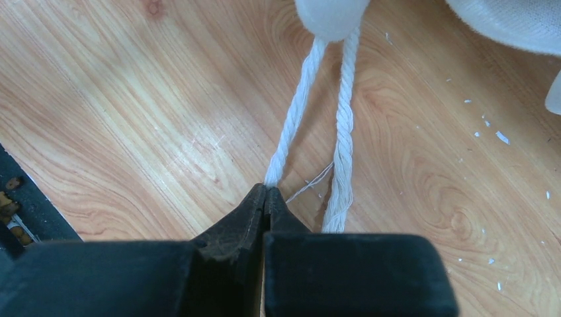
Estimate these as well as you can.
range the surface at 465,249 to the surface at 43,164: 23.5 cm
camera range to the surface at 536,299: 14.9 cm
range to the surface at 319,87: 15.0 cm
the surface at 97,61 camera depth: 15.4 cm
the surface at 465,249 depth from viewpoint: 15.0 cm
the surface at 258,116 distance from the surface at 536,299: 17.6 cm
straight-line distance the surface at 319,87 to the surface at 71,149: 14.1 cm
